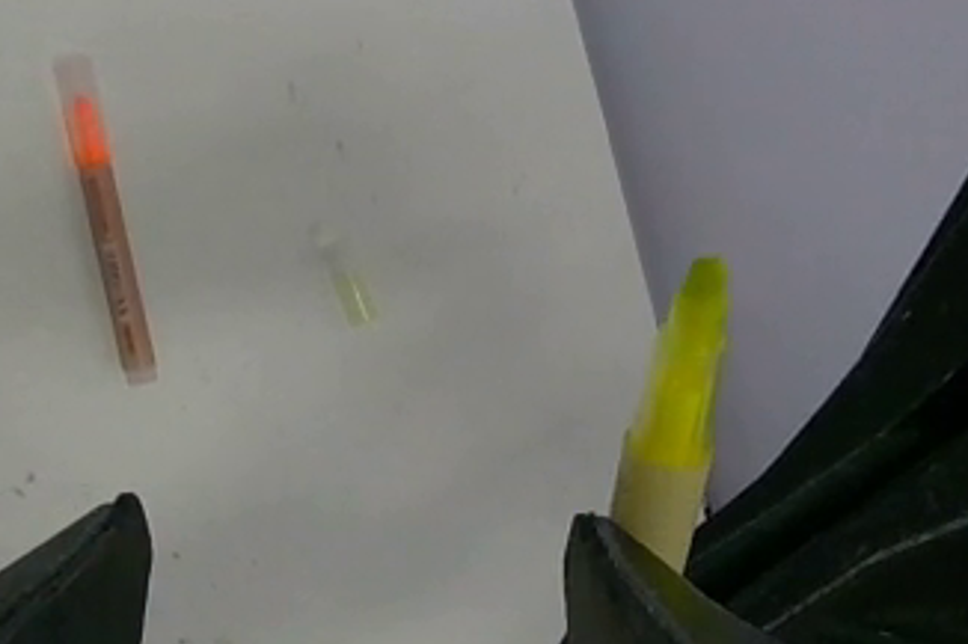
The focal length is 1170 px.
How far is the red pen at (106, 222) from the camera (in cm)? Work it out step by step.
Physical span ≈ 12.2 cm
Edge pixels: (68, 56), (142, 380)
Span in the image = √((142 - 68)² + (380 - 56)²) = 332 px
Distance from the camera = focal length · physical span / span in the image = 1170 · 12.2 / 332 = 43.0 cm
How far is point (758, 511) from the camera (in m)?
0.176
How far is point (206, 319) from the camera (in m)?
0.463
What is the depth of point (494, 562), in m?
0.592
